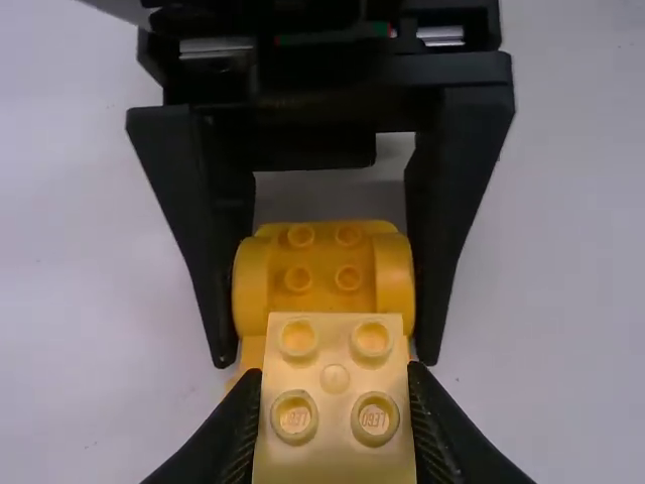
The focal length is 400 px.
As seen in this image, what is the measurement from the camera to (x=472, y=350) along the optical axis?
5.41 inches

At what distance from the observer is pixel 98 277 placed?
0.159 meters

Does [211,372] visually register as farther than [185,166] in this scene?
Yes

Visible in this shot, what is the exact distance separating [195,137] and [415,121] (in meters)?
0.064

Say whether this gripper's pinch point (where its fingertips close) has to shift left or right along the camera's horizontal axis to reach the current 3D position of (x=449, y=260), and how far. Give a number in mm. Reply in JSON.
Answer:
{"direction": "right", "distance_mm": 33}

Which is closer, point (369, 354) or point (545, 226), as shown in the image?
point (369, 354)

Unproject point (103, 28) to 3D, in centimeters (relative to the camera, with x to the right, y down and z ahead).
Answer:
(-14.4, -13.7, 24.6)

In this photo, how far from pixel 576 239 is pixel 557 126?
0.205ft

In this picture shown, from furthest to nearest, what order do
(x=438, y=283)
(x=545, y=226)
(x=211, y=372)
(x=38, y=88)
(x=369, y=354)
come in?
(x=38, y=88)
(x=545, y=226)
(x=211, y=372)
(x=438, y=283)
(x=369, y=354)

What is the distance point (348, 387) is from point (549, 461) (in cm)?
8.1

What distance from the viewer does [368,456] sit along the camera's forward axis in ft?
0.252

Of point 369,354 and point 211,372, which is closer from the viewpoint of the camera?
point 369,354

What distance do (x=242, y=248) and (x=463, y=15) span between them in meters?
0.089

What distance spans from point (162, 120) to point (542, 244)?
0.143m

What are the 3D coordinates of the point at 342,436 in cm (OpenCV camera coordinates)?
(0.2, 3.8, 7.9)

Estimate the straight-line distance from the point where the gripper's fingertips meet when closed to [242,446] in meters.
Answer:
0.031

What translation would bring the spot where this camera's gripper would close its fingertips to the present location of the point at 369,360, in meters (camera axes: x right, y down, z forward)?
(0.008, -0.009, -0.009)

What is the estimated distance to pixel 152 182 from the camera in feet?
0.351

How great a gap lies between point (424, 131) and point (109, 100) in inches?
7.12

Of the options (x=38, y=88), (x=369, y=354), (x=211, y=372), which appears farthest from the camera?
(x=38, y=88)

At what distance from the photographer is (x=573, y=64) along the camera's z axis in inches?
8.16

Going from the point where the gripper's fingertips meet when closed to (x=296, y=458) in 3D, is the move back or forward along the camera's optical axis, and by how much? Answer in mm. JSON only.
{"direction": "back", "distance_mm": 18}

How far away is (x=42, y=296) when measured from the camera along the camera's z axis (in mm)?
156

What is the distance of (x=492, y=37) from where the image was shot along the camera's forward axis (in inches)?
4.07

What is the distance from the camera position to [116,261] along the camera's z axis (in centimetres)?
16.2

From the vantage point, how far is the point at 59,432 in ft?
0.430

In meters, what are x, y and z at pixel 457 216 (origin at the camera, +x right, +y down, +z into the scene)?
(0.034, -0.008, 0.106)
